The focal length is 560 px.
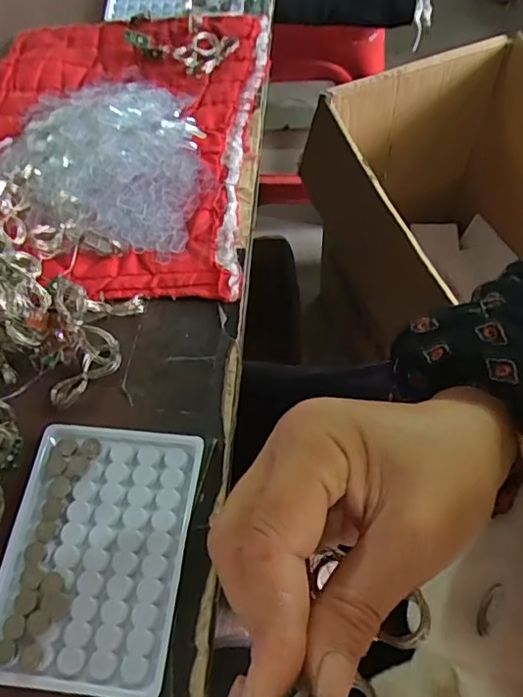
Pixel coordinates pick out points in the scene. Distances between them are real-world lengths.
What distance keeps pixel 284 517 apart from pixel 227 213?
0.28 metres

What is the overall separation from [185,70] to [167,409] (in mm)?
304

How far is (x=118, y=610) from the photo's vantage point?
289 mm

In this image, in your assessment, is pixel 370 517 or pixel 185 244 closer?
pixel 370 517

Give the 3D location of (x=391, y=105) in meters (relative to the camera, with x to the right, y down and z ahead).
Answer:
(0.202, -0.378, 0.861)

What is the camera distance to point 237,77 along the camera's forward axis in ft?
1.56

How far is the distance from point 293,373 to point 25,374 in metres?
0.21

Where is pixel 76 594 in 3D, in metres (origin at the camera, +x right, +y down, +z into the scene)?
(-0.095, 0.127, 0.292)

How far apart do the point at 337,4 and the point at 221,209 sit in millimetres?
637

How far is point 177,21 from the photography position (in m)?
0.52

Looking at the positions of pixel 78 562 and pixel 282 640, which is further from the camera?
pixel 78 562

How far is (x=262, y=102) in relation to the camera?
1.562ft

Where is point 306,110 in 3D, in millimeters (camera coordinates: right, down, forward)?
(122, -650, 1516)

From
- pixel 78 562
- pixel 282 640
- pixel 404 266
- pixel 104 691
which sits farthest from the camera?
pixel 404 266

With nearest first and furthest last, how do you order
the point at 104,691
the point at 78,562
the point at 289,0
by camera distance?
the point at 104,691
the point at 78,562
the point at 289,0

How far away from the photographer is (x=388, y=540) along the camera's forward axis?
0.18m

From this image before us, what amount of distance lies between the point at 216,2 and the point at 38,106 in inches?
7.99

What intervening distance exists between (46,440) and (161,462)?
7.1cm

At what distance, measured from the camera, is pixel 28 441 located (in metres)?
0.34

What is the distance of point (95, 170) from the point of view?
416 mm

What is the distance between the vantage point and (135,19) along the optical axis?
51.7cm

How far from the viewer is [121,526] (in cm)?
30.7
